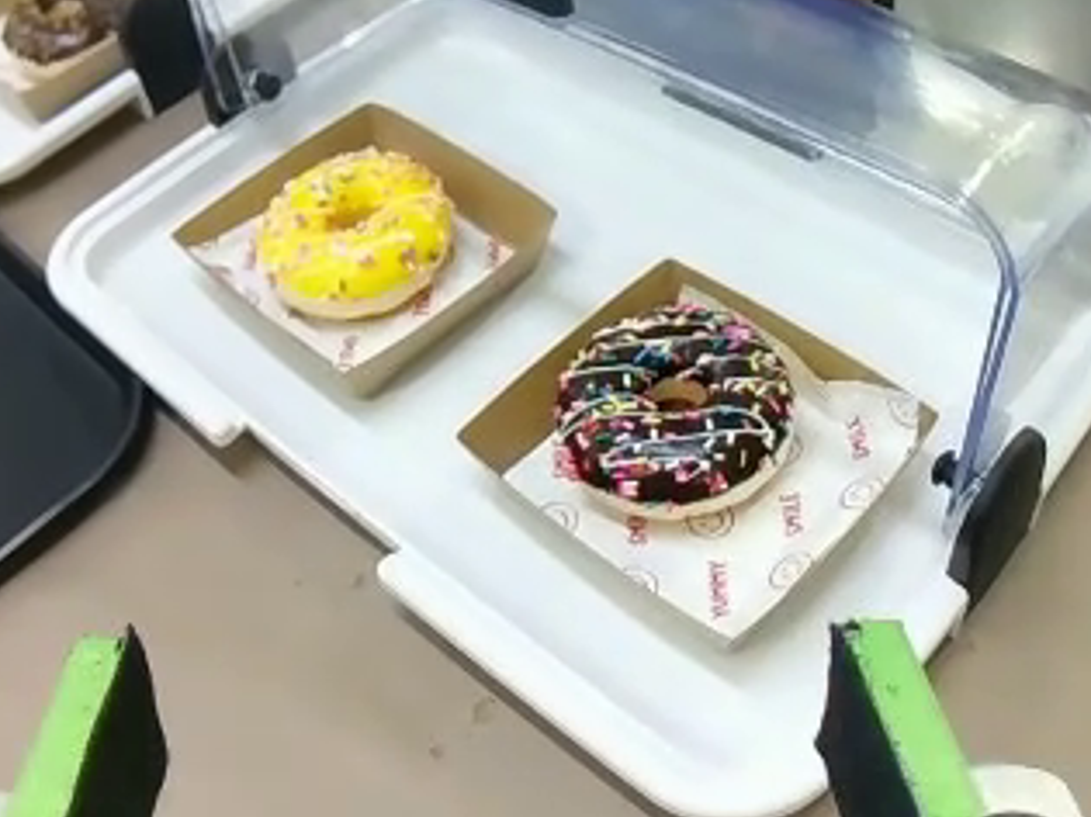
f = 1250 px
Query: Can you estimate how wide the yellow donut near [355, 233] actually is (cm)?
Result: 8.9
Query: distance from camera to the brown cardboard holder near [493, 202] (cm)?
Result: 59.3
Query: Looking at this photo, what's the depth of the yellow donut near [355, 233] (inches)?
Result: 22.4
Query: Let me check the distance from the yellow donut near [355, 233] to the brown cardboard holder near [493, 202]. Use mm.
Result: 69
